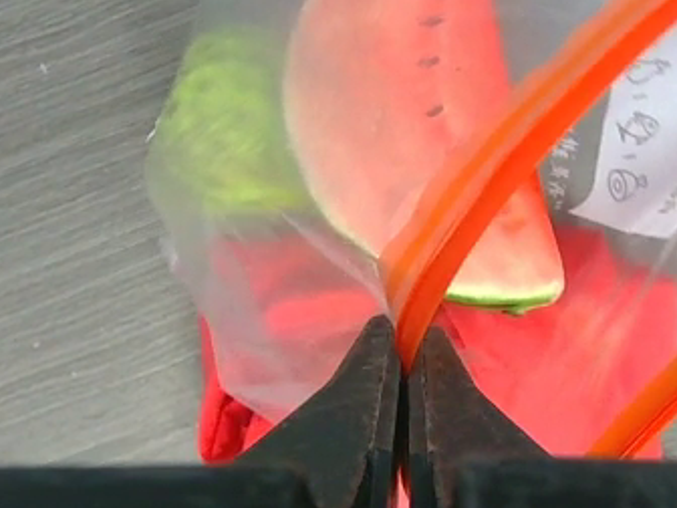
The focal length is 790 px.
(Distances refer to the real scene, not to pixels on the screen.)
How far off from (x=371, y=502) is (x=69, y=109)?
1.117 ft

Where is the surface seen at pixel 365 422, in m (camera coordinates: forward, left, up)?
(0.095, -0.003, -0.020)

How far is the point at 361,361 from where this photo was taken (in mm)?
120

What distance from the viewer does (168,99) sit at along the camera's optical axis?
37.3 centimetres

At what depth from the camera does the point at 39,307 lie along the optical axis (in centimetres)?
39.6

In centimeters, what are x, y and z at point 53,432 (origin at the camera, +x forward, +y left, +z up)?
(41.0, 14.2, -8.9)

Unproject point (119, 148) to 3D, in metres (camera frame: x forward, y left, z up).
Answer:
(0.379, 0.101, 0.050)

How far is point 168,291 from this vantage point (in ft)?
1.290

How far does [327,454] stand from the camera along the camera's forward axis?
3.35 inches

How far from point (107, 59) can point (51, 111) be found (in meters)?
0.036

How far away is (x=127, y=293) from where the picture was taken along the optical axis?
0.394 metres

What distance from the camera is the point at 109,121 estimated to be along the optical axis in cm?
37.7

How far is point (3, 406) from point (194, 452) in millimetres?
96

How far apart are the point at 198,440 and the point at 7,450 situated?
0.106m

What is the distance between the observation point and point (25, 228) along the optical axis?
1.273 ft

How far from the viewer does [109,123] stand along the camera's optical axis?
37.7cm
